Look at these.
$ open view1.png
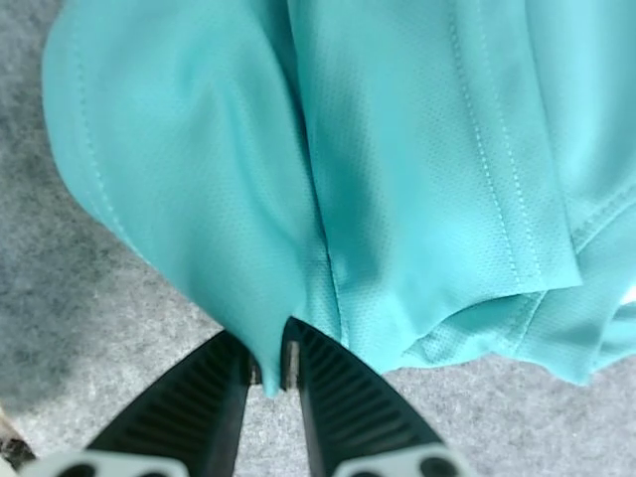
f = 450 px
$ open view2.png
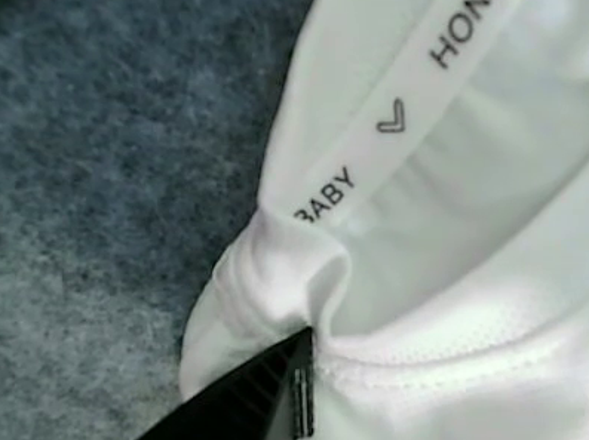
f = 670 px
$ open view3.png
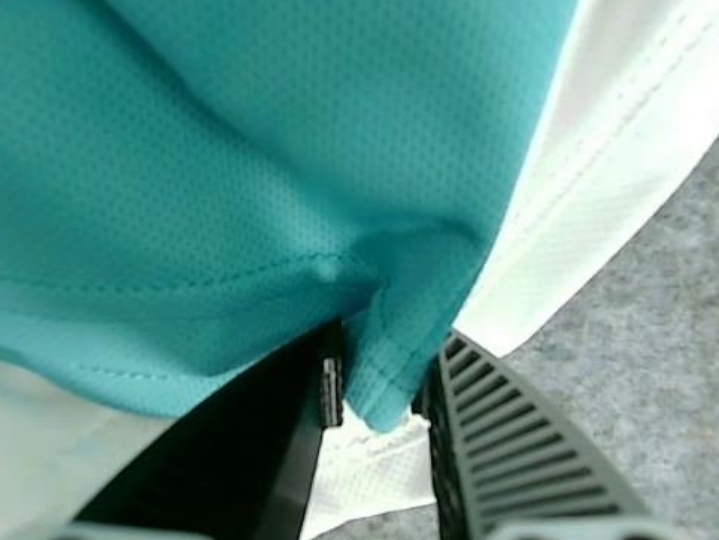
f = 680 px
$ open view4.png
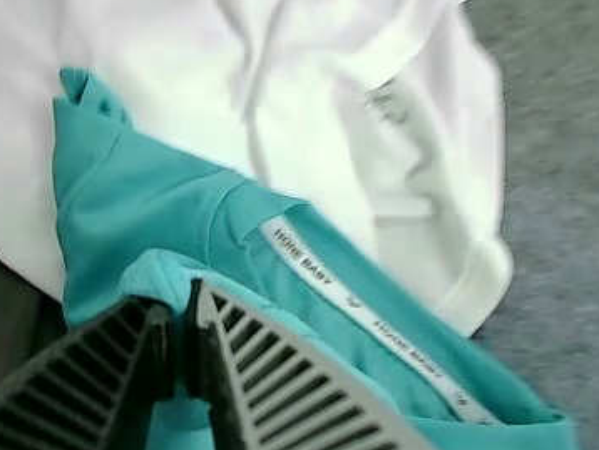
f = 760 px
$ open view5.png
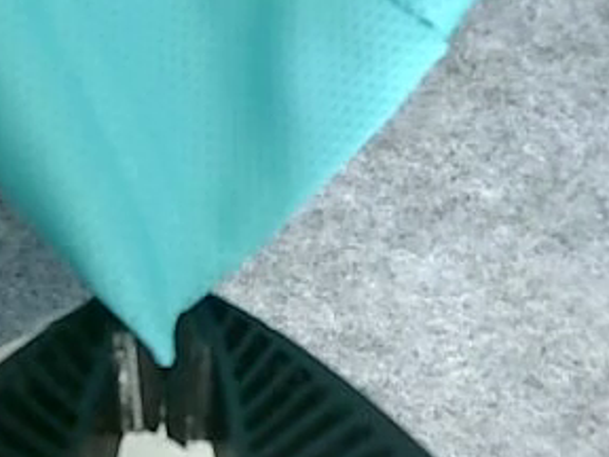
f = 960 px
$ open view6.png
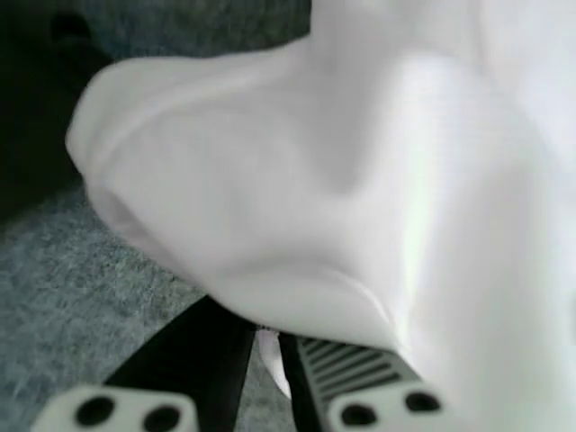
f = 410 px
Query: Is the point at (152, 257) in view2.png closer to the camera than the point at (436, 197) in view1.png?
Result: Yes.
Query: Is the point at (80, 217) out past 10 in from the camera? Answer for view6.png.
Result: No.
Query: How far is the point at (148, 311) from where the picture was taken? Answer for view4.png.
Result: Roughly 4.9 in.
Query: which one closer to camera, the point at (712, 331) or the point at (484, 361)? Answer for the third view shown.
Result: The point at (484, 361).
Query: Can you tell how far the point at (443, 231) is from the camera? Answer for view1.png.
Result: Roughly 5.4 in.
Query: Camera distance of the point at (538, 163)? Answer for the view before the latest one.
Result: Roughly 7.8 in.
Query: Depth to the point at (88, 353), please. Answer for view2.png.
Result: Roughly 4.6 in.
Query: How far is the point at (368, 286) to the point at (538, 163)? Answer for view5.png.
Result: Roughly 1.7 in.
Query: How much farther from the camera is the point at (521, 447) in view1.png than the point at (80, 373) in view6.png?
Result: 2.8 in.
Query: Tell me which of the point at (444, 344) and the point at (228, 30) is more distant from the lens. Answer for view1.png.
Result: The point at (444, 344).
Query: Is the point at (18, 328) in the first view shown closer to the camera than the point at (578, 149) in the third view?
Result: No.
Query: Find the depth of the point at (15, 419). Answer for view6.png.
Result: Roughly 5.5 in.
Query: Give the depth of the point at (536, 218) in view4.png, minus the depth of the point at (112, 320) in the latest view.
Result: 6.5 in.
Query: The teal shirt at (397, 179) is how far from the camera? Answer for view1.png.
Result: Roughly 5.1 in.
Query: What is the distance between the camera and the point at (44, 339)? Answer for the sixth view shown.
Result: Roughly 5.3 in.
